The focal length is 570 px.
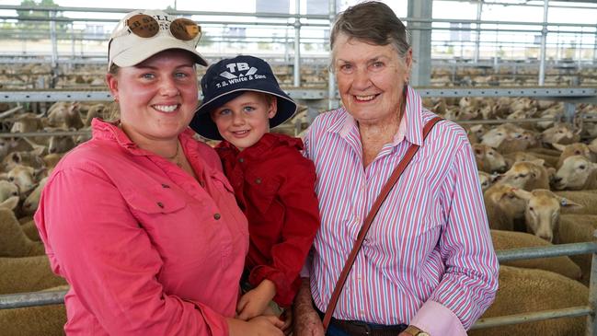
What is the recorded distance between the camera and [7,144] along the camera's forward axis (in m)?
8.37

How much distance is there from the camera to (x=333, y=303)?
1.79 m

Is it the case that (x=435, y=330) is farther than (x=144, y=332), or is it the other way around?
(x=435, y=330)

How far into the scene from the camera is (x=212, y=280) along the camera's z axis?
55.5 inches

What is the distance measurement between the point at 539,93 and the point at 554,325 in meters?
3.30

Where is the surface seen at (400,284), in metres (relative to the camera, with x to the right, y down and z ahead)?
(0.31, 0.36, 1.74)

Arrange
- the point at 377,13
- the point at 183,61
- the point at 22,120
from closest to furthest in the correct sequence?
the point at 183,61
the point at 377,13
the point at 22,120

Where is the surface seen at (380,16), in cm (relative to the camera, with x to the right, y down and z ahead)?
(24, -45, 168)

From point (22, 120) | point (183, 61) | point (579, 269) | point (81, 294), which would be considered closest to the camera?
point (81, 294)

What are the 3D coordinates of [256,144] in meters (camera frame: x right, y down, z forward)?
(-0.14, -0.08, 1.88)

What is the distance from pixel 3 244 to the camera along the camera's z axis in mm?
4633

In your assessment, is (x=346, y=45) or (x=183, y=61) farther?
(x=346, y=45)

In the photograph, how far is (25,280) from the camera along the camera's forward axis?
3826 millimetres

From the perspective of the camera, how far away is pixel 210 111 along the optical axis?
192 centimetres

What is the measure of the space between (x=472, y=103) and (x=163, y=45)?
45.3 feet

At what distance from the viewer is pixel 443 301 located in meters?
1.69

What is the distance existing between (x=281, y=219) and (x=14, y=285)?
9.18ft

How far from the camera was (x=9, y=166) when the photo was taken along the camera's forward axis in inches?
283

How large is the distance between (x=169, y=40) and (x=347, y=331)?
1047 millimetres

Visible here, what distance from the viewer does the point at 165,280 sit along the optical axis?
1322 mm

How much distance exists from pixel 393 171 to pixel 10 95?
149 inches

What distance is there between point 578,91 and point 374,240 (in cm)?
582

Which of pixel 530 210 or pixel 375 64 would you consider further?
pixel 530 210
